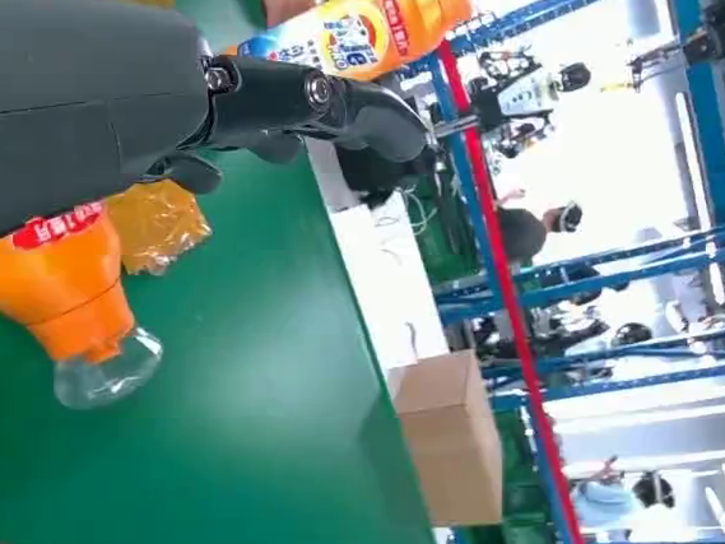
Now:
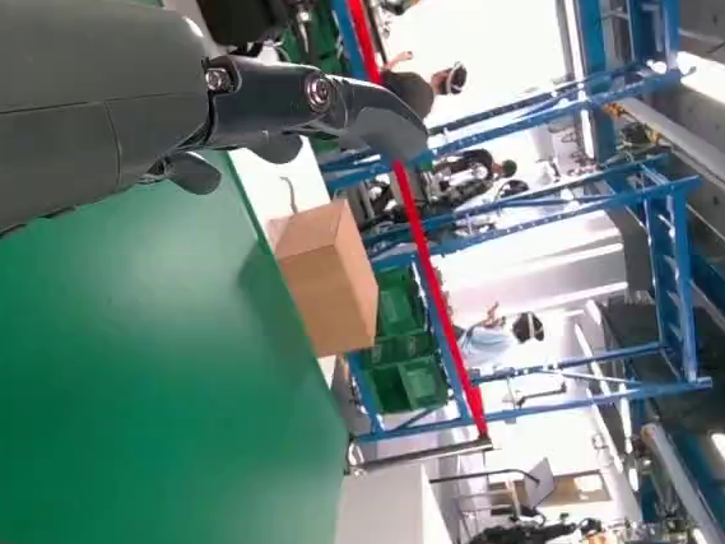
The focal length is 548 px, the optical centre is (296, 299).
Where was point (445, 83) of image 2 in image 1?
[558, 221]
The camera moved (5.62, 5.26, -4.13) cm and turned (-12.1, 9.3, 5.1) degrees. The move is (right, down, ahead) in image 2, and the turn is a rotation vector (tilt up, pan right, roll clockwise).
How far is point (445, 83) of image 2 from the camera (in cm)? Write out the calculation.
In image 1: (558, 221)
Lens distortion: small
Corrected for the turn = (558, 221) rotated by (12.1, -9.3, -5.1) degrees = (454, 87)
Disparity in x = 454 - 445 = 9 px, too small to triangulate
Depth ≈ 385.0 cm
